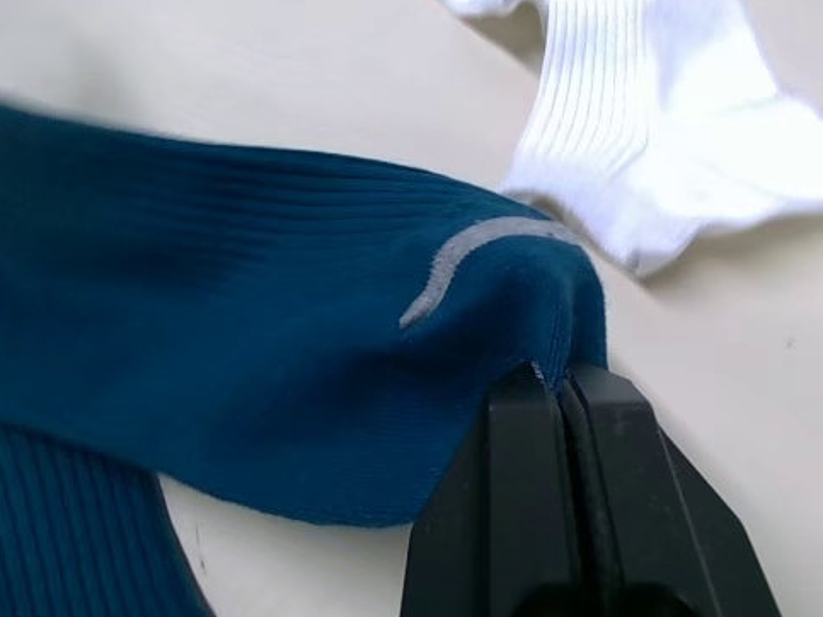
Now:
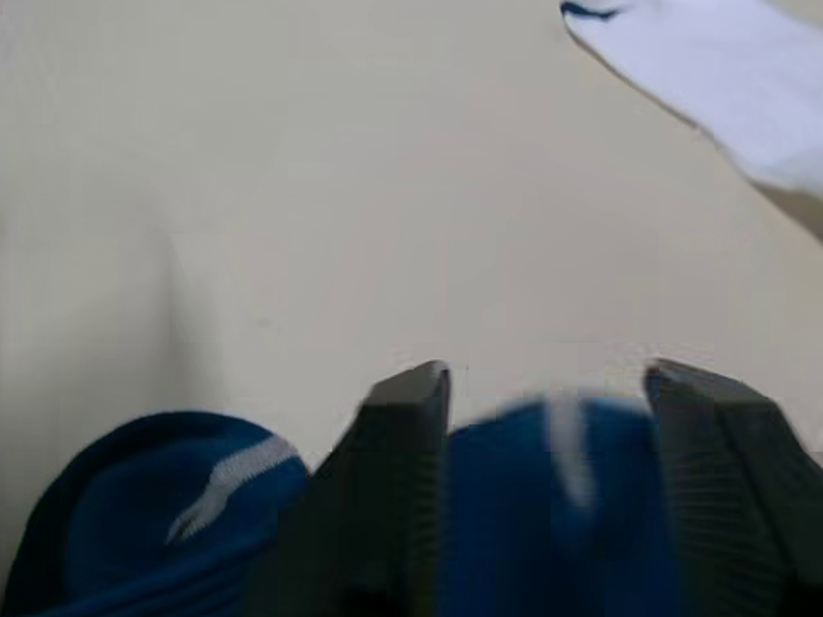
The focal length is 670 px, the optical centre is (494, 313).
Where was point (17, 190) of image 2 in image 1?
out of view
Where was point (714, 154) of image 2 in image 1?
[430, 0]
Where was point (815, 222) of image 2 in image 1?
[508, 40]
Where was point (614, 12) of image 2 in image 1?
out of view
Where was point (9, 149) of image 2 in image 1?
out of view
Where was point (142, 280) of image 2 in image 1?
out of view
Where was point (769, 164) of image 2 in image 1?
out of view
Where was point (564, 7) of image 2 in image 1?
out of view
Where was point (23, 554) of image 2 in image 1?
out of view
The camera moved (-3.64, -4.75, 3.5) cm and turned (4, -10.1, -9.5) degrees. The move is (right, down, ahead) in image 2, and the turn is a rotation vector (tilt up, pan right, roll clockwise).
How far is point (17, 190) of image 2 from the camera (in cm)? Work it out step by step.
Same point in image 1: out of view, so can't triangulate
Estimated depth ≈ 26.7 cm
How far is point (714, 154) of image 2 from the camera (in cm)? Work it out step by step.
Same point in image 1: (430, 0)
Lens distortion: small
Without the rotation = (430, 0) rotated by (-4, 10.1, 9.5) degrees = (596, 57)
Shift in x = 596 - 714 = -118 px
Pixels from centre = 596 - 494 = 102 px
Depth = (focal length × move right - pixels from centre × move ahead) / shift = (670 × (-3.64) - 102 × 3.5) / (-118) = (-2438.8 - 357) / (-118) = -2795.8 / (-118) = 23.7 cm
